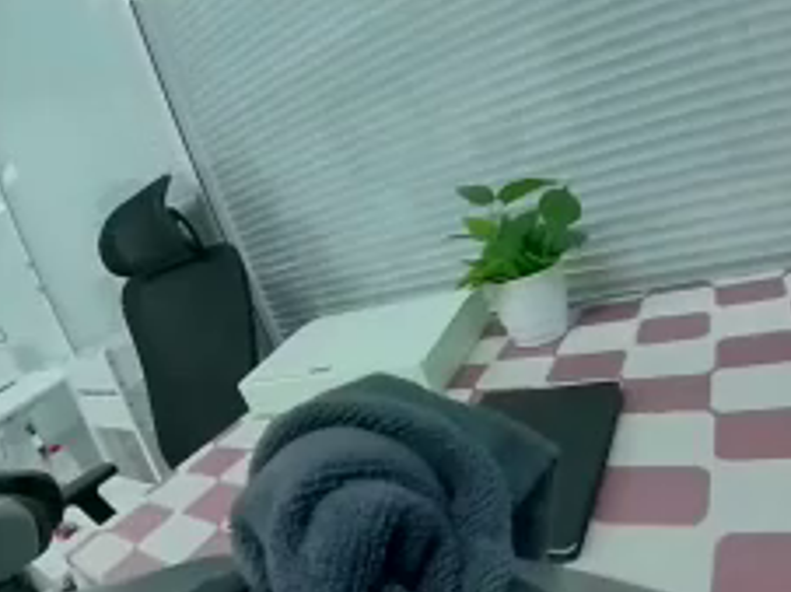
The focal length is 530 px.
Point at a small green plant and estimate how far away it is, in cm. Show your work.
Pixel: (523, 236)
Endpoints: (455, 237), (577, 224)
Size in the image = √((577 - 455)² + (237 - 224)²) = 123 px
Actual size ≈ 15.7 cm
Depth = focal length × actual size / size in the image = 530 × 15.7 / 123 = 67.7 cm
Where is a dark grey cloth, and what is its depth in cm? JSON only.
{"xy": [383, 513], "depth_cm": 8.8}
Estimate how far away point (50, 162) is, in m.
1.444
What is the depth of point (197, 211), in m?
1.135
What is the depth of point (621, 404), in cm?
45.7
